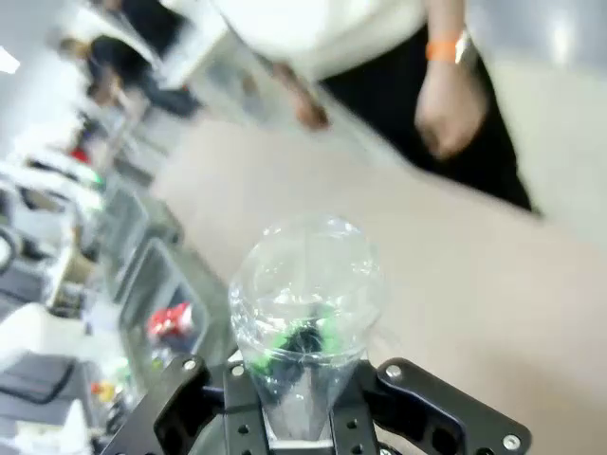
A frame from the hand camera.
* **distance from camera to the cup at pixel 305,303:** 98 mm
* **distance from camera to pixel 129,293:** 627 mm
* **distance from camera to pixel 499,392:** 251 mm
